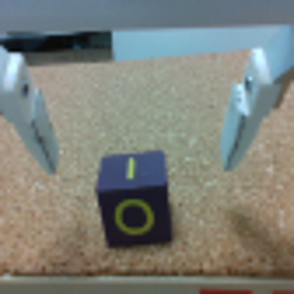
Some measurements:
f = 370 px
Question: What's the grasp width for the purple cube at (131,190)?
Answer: approx. 1.2 in

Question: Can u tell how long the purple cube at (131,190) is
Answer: approx. 1.8 in

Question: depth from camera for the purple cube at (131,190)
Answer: approx. 6.8 in

